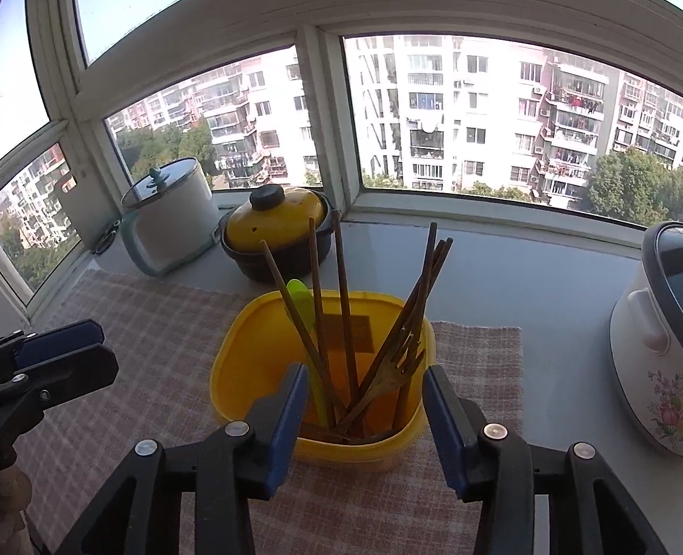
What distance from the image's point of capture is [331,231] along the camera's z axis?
0.405 meters

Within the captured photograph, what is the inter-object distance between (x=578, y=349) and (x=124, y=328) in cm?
67.9

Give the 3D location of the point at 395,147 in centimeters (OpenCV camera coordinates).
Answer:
(8.8, -21.7, 48.7)

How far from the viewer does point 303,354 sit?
275 millimetres

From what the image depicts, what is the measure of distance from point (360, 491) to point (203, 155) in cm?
68.8

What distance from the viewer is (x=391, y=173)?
1.725ft

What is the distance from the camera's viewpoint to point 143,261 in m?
0.465

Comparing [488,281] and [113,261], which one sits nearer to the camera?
[488,281]

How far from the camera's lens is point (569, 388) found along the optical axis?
26.6 centimetres

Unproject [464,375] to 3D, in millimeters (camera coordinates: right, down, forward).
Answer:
(131, 105, 307)

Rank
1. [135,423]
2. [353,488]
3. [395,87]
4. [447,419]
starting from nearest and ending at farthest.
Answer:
[447,419]
[353,488]
[135,423]
[395,87]

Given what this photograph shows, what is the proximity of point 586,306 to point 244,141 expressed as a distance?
2.159 ft

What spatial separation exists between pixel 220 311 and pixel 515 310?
407 mm

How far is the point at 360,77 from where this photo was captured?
415 millimetres

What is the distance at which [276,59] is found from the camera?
0.422 m

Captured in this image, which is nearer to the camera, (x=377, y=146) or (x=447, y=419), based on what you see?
(x=447, y=419)

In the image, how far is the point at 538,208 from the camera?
463mm
